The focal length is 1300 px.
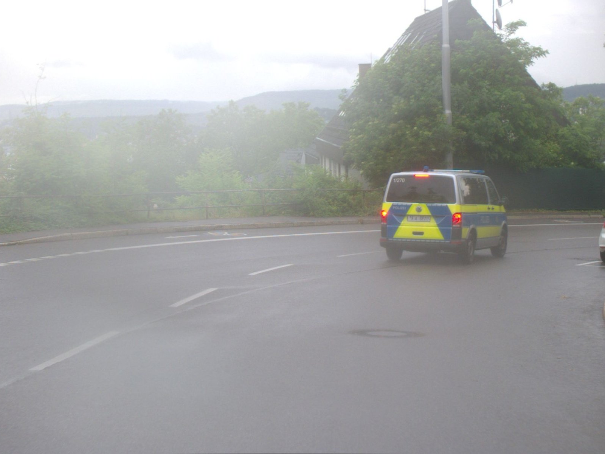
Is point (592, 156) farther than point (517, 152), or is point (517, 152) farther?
point (592, 156)

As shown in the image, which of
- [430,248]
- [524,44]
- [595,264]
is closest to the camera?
[430,248]

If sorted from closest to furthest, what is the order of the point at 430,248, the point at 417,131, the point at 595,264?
1. the point at 430,248
2. the point at 595,264
3. the point at 417,131

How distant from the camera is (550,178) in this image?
51.9 metres

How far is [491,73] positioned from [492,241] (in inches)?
849

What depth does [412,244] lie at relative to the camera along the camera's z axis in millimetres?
26951

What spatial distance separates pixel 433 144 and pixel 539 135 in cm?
563

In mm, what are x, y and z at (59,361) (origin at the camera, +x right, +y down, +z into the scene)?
(-2263, 1239, 12015)

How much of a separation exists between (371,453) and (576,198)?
46.3 meters

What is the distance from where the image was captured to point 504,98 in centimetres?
4832

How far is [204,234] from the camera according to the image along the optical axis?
3487cm

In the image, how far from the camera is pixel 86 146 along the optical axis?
33.2m

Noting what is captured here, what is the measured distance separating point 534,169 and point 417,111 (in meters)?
6.54

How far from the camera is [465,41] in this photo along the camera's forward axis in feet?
172

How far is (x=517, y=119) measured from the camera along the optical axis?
48.9m

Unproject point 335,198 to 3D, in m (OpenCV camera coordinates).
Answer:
(1.10, -0.95, 42.92)

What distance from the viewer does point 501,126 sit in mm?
47183

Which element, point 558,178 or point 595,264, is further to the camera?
point 558,178

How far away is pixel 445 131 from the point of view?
46974 mm

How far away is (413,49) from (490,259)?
71.5ft

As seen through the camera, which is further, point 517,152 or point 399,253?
point 517,152

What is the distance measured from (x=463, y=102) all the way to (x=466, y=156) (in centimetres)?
201

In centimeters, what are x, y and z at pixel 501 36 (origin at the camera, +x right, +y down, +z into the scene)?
(747, -712, 4879)
